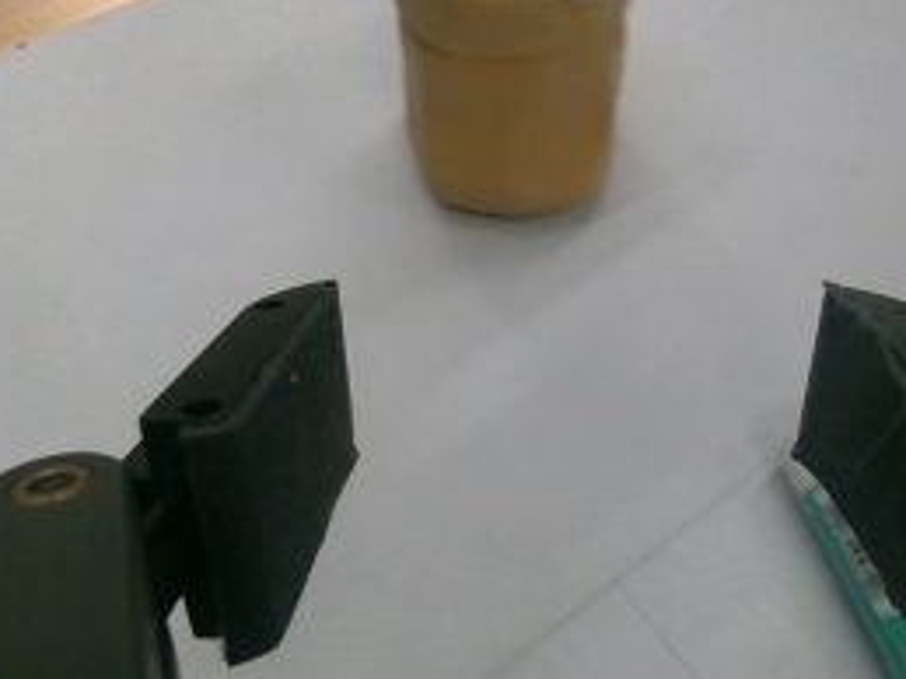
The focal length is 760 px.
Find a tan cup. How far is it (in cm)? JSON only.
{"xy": [515, 50], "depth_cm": 19.9}
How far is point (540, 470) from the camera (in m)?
0.210
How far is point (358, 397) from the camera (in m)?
0.219
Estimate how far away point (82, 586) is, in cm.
6.3
